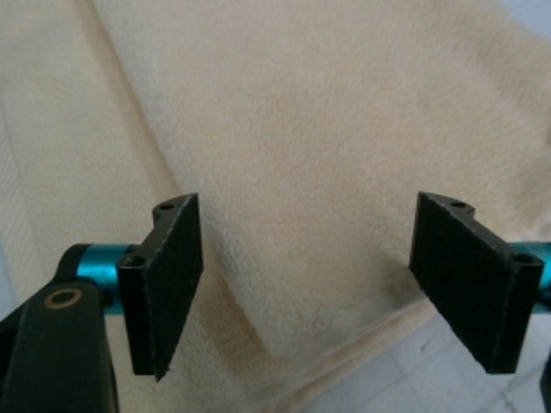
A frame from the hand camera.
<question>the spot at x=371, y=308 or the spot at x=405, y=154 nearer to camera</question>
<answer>The spot at x=371, y=308</answer>
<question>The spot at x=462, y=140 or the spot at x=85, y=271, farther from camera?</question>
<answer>The spot at x=462, y=140</answer>
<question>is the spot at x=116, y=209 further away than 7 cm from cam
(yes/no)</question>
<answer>Yes</answer>
